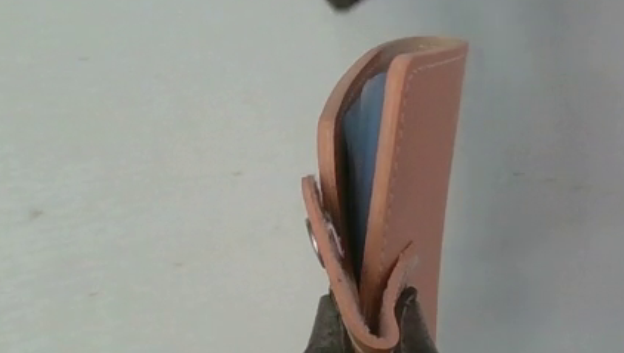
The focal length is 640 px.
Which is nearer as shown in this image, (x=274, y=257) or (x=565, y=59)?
(x=274, y=257)

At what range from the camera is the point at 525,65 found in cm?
28.0

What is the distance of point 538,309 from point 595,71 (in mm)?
112

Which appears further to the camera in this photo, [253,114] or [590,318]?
[590,318]

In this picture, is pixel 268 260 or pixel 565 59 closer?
pixel 268 260

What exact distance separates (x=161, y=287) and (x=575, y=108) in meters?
0.196

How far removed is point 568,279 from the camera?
0.921 feet

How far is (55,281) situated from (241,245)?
0.230 feet

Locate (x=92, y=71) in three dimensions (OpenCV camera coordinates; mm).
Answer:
(-81, -38, 253)

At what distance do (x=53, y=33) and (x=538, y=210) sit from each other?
0.688ft

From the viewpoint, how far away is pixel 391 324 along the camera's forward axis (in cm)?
12.1

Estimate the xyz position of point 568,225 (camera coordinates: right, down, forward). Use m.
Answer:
(0.118, 0.022, 0.281)

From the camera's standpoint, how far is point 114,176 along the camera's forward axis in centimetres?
25.3

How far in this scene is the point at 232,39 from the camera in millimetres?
261

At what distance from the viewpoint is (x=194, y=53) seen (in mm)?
259

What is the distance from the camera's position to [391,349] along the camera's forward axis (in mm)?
107

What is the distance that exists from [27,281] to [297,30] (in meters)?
0.142

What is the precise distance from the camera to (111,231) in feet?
0.827

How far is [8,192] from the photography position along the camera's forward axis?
0.812 ft

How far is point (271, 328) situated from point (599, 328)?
154mm

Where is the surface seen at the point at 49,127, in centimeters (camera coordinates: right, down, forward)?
(-9.6, -1.7, 25.0)
